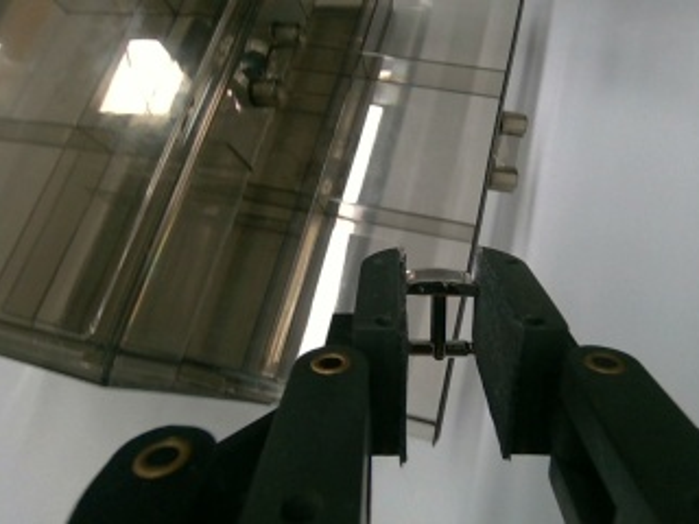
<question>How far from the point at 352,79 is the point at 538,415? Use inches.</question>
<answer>9 in</answer>
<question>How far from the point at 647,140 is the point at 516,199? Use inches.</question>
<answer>3 in</answer>
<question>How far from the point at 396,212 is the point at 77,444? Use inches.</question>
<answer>8 in</answer>
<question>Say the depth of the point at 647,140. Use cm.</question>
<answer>21 cm</answer>
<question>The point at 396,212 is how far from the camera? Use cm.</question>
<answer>24 cm</answer>
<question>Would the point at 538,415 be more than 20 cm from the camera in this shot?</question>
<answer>Nope</answer>
